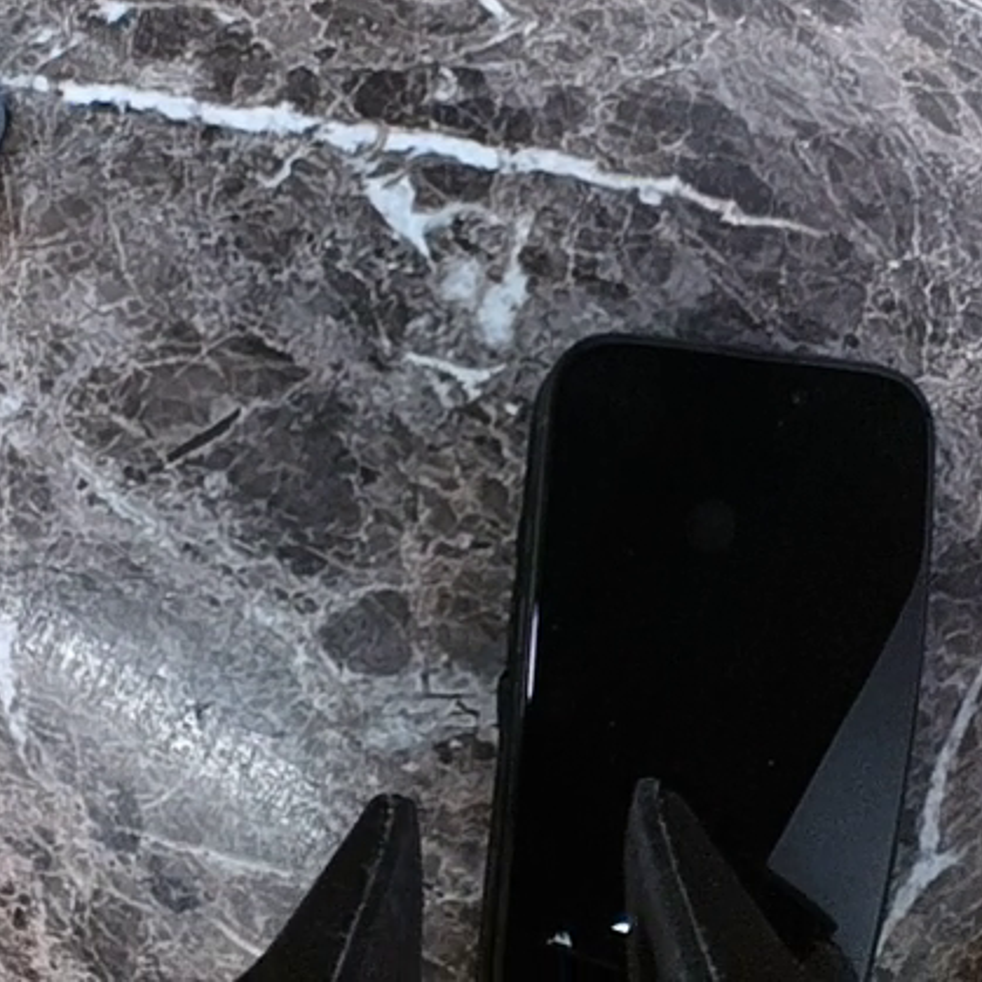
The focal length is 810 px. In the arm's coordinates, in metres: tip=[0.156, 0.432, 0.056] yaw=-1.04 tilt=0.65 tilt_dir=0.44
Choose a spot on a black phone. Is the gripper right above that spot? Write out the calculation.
Black phone: pixel (723, 542)
Going straight down, the gripper lands at: (515, 778)
Offset right in the picture ≈ 0.035 m
Offset up in the picture ≈ 0.038 m
Picture right, in the arm's axes = (cos(yaw), sin(yaw)) = (cos(-1.04), sin(-1.04)) = (0.506, -0.862)
Picture up, in the arm's axes = (-sin(yaw), cos(yaw)) = (0.862, 0.506)
Move = offset right × picture right + offset up × picture up = 0.035 × (0.506, -0.862) + 0.038 × (0.862, 0.506) = (0.050, -0.011) m
New position = tip + move = (0.156, 0.432) + (0.050, -0.011) = (0.206, 0.421) m
Distance to move = √(0.050² + (-0.011)²) = 0.051 m
Lined up (within 0.02 m)? 0.051 ≥ 0.02, so no
